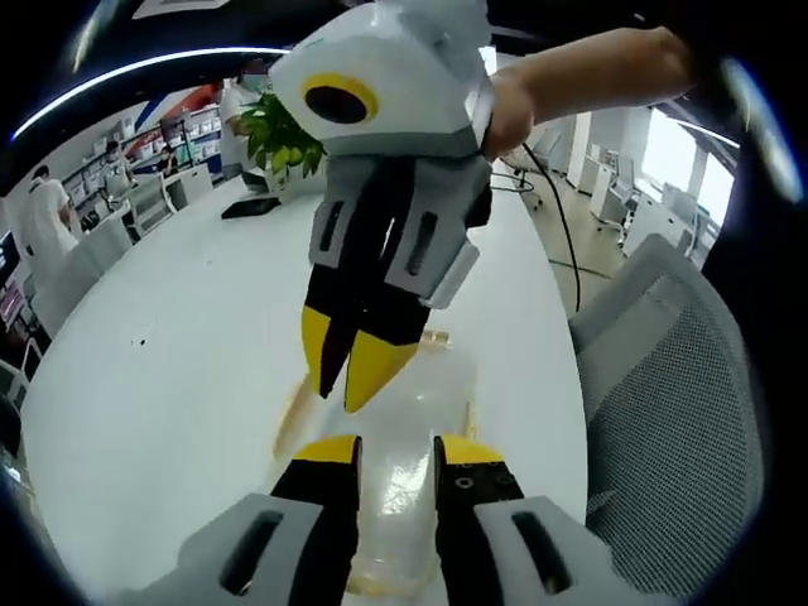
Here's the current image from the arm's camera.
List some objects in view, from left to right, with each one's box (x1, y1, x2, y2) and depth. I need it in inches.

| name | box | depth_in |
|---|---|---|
| black smartphone | [221, 197, 280, 220] | 22.9 |
| green potted plant | [240, 91, 324, 197] | 19.7 |
| gray mesh chair | [502, 128, 562, 172] | 84.2 |

